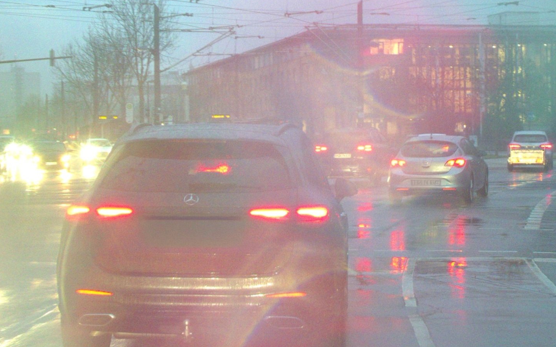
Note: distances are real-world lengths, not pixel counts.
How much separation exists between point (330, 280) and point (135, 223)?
117cm

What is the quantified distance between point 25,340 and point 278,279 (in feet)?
4.89

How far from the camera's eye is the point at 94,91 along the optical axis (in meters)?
7.68

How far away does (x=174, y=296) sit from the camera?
761 centimetres

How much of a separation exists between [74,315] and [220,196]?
1.09 meters

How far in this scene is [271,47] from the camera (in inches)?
302

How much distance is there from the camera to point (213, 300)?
24.9 ft

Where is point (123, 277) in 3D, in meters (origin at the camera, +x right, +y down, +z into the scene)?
(-0.90, 0.60, 7.71)

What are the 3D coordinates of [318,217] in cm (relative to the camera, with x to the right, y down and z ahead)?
(23, 25, 769)

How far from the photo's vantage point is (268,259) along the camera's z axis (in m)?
7.65

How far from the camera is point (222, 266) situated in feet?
25.2

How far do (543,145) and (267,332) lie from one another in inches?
1787

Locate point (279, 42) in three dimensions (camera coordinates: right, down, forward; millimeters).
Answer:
(11, -754, 7680)

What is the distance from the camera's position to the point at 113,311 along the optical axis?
7689 mm

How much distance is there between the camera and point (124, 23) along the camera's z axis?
7592 mm

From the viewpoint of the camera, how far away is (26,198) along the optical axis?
25.1 ft

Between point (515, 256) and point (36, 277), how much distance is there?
11.0 m

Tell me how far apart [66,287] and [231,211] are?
1050mm
